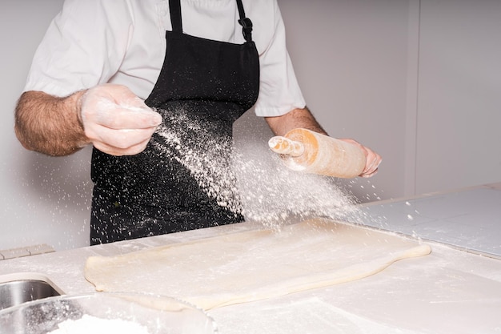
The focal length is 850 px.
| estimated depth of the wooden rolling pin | 1.47 m |
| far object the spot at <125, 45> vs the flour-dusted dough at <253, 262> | the spot at <125, 45> |
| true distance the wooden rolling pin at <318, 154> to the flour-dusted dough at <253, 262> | 0.22 m |
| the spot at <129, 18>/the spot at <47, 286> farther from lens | the spot at <129, 18> |
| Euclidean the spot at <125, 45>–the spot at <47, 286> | 0.59 m |
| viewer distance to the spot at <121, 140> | 1.34 m |
